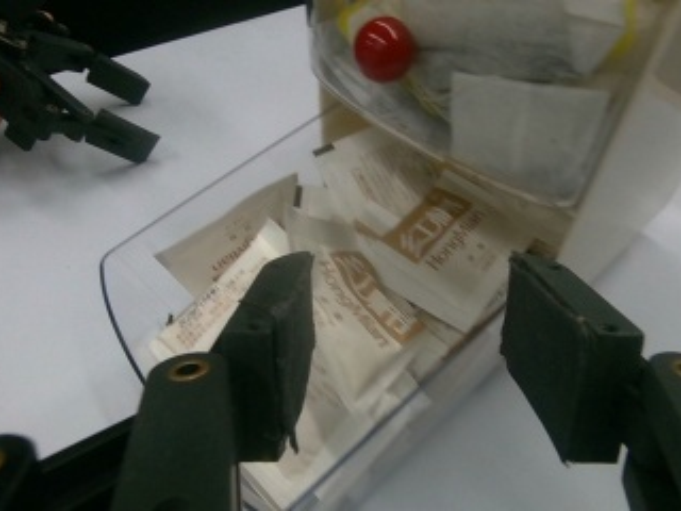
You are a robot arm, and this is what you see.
If I'm looking through this camera, how far away is pixel [209, 371]? Round it. Don't use digits. Seven centimetres.
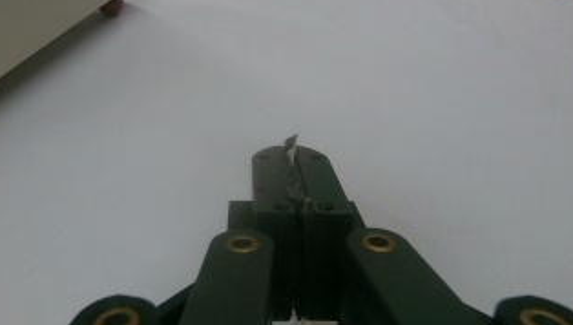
If I'm looking through this camera, how far away is pixel [435, 156]? Round it. Don't use digits. Nineteen centimetres.
